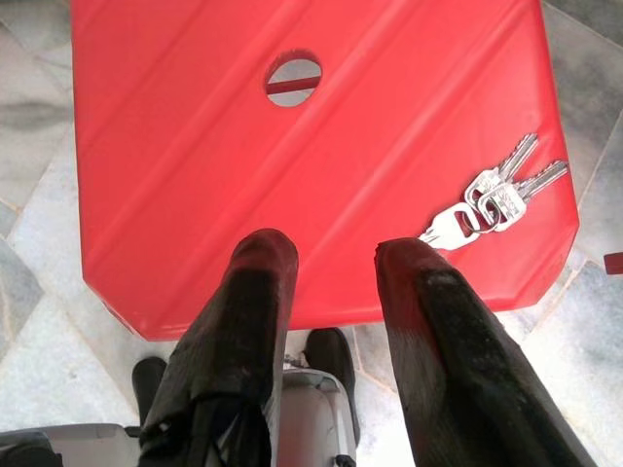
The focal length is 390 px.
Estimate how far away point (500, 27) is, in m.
0.194
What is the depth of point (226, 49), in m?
0.214
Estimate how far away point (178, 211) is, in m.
0.208
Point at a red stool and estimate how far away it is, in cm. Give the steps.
Pixel: (195, 176)
Edge pixels: (77, 171), (566, 155)
Span in pixels = √((566 - 77)² + (171 - 155)²) = 489 px
Real span ≈ 25.7 cm
Distance = focal length · real span / span in pixels = 390 · 25.7 / 489 = 20.5 cm
